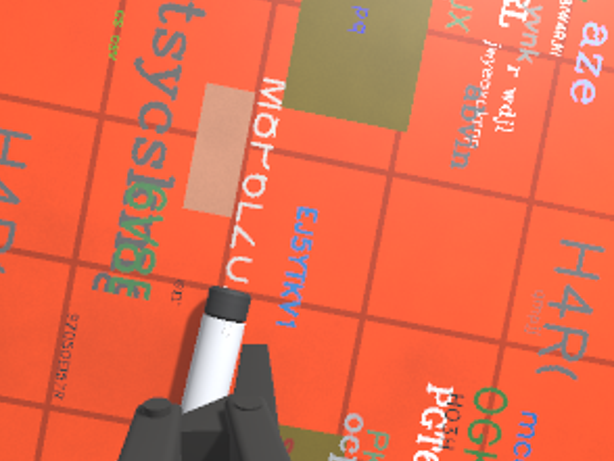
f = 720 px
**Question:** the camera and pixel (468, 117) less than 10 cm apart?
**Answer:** no

